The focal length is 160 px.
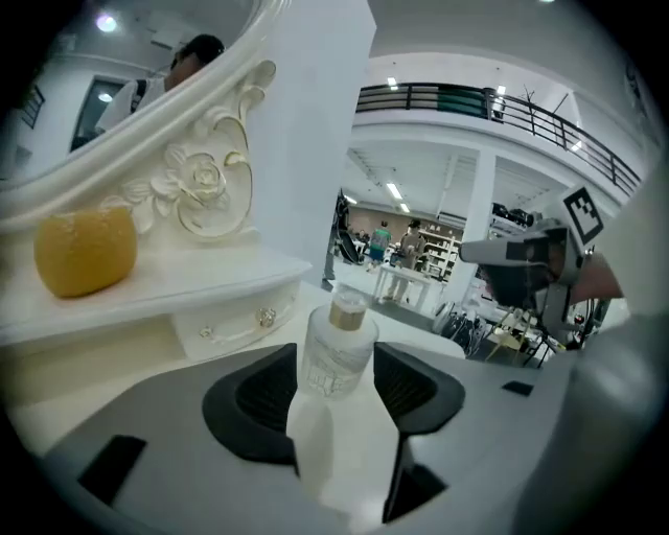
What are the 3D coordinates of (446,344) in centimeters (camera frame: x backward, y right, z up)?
(-24.5, 21.0, -14.6)

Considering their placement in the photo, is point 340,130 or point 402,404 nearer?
point 402,404

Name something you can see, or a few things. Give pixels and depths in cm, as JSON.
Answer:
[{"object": "bottle", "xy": [338, 351], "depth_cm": 10.3}]

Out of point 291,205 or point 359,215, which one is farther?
point 359,215

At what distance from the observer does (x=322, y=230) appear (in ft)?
1.688

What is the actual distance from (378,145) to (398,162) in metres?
0.966

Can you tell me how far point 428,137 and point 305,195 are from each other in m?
2.442

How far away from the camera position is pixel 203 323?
11.7 centimetres

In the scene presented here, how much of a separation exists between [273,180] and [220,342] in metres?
0.315

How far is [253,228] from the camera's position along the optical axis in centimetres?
26.6

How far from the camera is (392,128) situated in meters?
1.828

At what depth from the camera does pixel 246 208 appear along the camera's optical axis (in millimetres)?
234

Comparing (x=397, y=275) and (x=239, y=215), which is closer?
(x=239, y=215)

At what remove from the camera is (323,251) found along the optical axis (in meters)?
0.560

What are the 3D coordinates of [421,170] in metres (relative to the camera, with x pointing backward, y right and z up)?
(-2.938, 1.915, 2.151)

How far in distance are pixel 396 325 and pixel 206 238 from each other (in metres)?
0.357

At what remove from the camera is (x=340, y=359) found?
104mm

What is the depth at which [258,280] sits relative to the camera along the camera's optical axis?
153 mm
